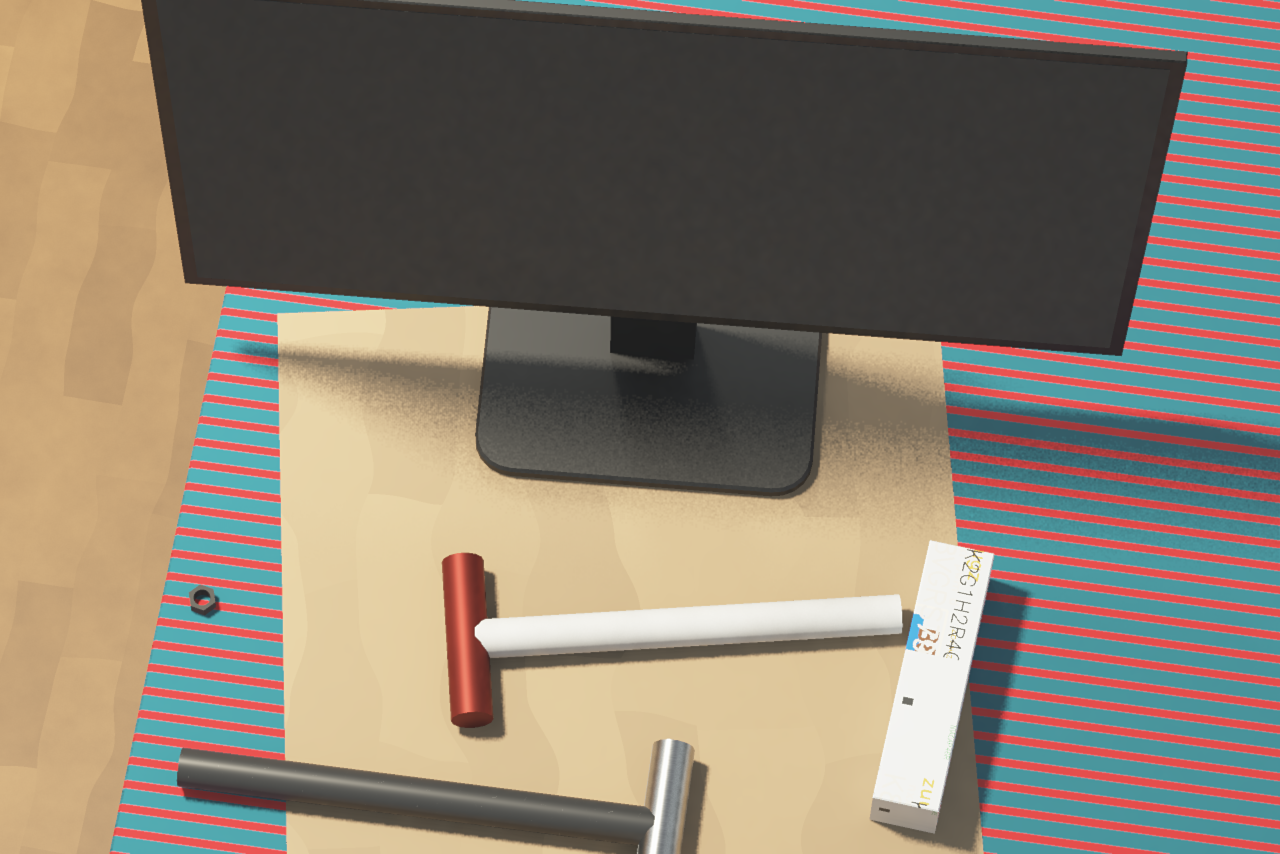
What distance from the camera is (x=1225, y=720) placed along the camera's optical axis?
10.162ft

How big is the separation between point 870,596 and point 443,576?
0.273 meters

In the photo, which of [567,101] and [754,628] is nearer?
[567,101]

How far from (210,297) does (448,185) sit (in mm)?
1314

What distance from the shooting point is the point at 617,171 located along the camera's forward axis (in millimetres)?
2953

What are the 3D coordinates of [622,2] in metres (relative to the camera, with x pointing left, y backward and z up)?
(0.012, -3.323, 0.289)

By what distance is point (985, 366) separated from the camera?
3.205 meters

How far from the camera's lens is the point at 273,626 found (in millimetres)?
3118

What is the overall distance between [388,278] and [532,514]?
7.21 inches

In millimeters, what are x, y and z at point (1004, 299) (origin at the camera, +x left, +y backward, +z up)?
(-229, -3061, 80)

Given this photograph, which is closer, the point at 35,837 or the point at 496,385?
the point at 496,385

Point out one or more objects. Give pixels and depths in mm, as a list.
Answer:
- hammer (624, 630): 3093 mm

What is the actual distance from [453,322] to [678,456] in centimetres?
18.0

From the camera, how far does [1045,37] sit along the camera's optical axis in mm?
3315

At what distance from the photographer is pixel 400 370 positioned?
3.199m

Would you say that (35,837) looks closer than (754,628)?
No

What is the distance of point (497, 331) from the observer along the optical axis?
10.501 ft

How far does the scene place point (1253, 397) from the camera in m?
3.198
